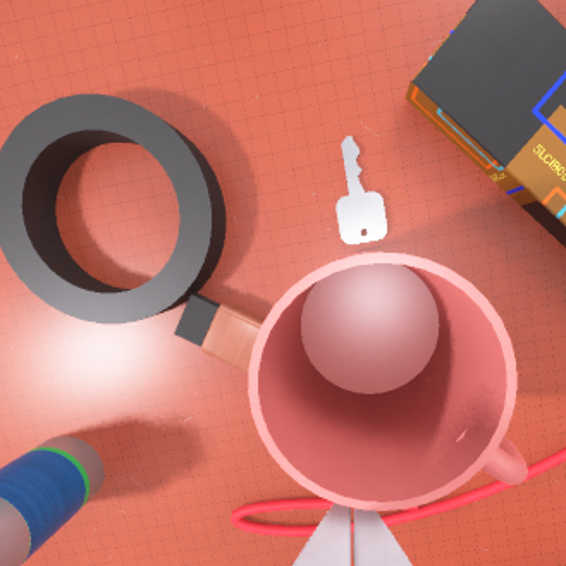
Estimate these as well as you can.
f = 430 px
Query: As seen by the hand camera, should the hand move up or down to line up on the key? Use a full sentence.
Result: In the camera picture, the jaws need to travel toward the key by going up.
Query: left or right to line up w/ the box at (565, 138)? Use a full sentence.
Result: The side of the gripper that the box at (565, 138) is on is the right.
Query: Which ways, and how much each, should the gripper shift so its fingertips land on the roll of tape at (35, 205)? Use a full sentence.
Result: To bring the fingertips to the roll of tape, the gripper must move 6.2 inches left, 4.5 inches up and 2.8 inches forward.
Query: Depth reading at the box at (565, 138)? Use a full sentence.
Result: By my estimate, the box at (565, 138) is 7.8 inches from the camera.
Query: How much further along its pointing direction must the tool tip go to reach the level of the plug at (221, 329)? Use a full sentence.
Result: Counting only the direction the gripper points, the plug at (221, 329) is ahead of the jaw tips by 2.7 inches.
Query: Tool tip moves 5 inches along its heading. Still short of the mug afterwards?
Result: No
Query: In which direction and by how much should the end effector translate sideways to align with the mug? Use a full sentence.
Result: The TCP must translate sideways to align with the mug, by 0.7 inches right.
